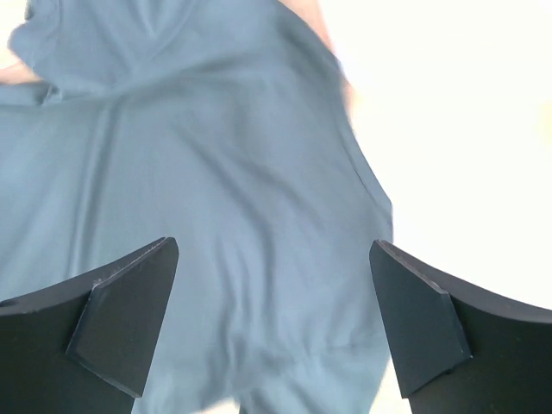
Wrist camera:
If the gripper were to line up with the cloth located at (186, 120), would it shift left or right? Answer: left
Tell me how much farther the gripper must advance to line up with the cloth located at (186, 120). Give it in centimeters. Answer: 17.8
